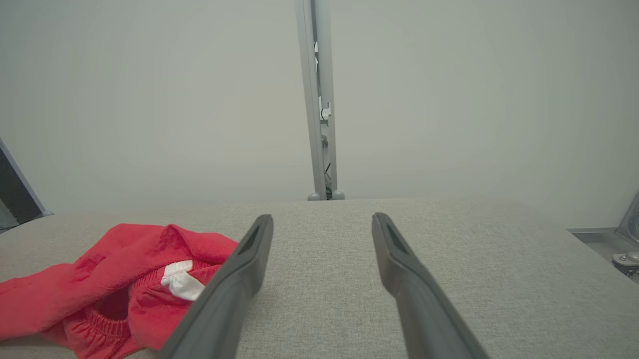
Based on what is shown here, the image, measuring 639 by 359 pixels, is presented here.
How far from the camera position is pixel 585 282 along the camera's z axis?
0.252m

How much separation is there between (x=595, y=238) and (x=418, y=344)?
1.146 meters

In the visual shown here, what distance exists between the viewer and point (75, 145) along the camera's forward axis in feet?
2.410

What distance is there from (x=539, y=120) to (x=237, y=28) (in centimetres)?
81.4

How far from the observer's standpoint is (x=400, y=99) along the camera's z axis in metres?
0.645

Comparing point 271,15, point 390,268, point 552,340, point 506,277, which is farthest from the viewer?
point 271,15

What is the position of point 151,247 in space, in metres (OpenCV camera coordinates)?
(-0.147, 0.043, 0.212)

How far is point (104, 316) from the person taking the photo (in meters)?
0.211

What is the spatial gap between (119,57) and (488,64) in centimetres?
94.4

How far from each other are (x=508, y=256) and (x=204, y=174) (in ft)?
2.503

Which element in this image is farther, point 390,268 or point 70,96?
point 70,96

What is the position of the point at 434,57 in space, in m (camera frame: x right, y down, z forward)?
(0.282, -0.349, 0.596)

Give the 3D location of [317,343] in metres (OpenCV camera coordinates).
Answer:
(-0.002, 0.128, 0.214)

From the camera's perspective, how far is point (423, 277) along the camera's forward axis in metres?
0.073

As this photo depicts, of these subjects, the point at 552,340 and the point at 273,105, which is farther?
the point at 273,105

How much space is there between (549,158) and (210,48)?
3.166 ft

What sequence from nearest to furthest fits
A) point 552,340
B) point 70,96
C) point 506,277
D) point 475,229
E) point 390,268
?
1. point 390,268
2. point 552,340
3. point 506,277
4. point 475,229
5. point 70,96

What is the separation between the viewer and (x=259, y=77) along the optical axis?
0.636 metres

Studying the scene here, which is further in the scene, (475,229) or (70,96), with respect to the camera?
(70,96)

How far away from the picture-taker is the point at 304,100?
657 millimetres

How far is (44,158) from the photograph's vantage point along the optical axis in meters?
0.756

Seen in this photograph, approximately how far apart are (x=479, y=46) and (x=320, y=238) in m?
0.615

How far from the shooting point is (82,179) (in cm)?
78.4
